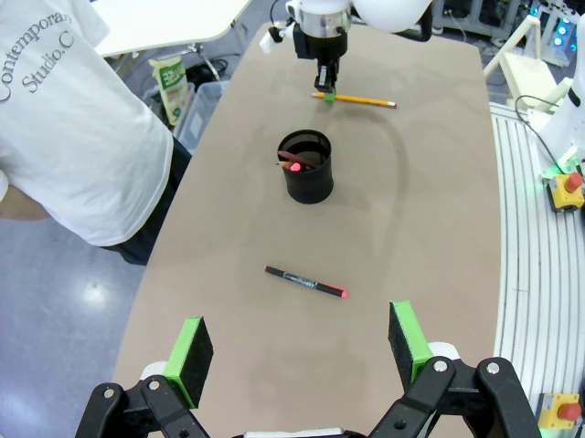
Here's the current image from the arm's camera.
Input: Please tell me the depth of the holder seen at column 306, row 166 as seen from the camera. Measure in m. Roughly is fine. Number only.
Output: 0.51
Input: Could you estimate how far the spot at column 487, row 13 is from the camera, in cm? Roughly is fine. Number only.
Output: 184
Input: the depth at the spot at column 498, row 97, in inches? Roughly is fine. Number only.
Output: 70
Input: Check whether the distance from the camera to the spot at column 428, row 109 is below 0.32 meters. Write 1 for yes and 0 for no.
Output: 0
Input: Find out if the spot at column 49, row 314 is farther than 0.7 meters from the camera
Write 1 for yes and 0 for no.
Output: 1
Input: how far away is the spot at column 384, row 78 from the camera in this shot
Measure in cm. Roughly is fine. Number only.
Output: 68
